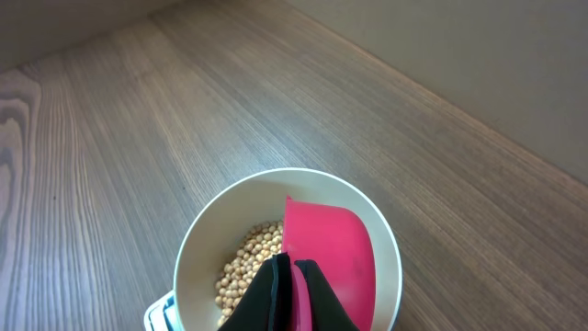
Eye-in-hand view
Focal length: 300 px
Query: Give a pixel on the bowl, and its distance along the optical axis in cm. Answer 'none' if you can't see it.
Result: 196,250, 25cm
Query: Checking: how far is point 216,291 from my camera right now (cm)? Round it.
Result: ~26cm.
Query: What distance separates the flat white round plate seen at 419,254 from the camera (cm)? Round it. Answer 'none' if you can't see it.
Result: none
Query: What is the distance between the camera and point 317,274 (cm)? Round it.
Result: ~8cm.
